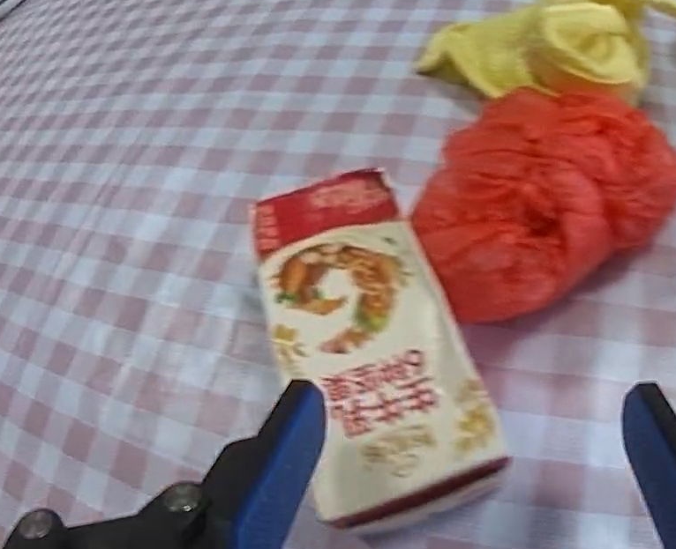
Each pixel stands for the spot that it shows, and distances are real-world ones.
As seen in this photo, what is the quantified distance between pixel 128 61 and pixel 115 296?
0.692 ft

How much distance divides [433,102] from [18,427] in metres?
0.245

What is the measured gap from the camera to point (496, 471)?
0.126m

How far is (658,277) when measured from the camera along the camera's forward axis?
167 mm

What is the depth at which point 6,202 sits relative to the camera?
11.68 inches

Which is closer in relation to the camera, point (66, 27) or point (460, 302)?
point (460, 302)

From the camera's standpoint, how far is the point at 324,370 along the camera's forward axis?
14.5 cm

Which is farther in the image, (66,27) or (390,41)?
(66,27)

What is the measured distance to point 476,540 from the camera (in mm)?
139

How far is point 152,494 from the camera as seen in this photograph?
0.172m

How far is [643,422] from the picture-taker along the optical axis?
88 mm

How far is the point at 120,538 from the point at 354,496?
6.4 centimetres

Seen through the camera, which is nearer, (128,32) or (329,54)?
(329,54)

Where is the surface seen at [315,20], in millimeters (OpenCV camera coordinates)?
(-21, -159, 316)

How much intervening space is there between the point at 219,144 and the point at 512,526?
0.713 ft

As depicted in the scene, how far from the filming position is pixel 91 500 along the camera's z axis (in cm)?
17.6

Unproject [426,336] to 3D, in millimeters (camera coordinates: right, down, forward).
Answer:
(24, 17, 145)

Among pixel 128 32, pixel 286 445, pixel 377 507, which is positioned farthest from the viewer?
pixel 128 32

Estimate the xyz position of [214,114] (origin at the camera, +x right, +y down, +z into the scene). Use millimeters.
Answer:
(-71, -86, 283)

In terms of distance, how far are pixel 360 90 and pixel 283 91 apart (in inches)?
1.72

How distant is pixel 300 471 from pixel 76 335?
16.5 centimetres

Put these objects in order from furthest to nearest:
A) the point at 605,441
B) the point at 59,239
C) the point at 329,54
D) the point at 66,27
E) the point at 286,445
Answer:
the point at 66,27, the point at 329,54, the point at 59,239, the point at 605,441, the point at 286,445

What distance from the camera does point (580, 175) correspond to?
150mm
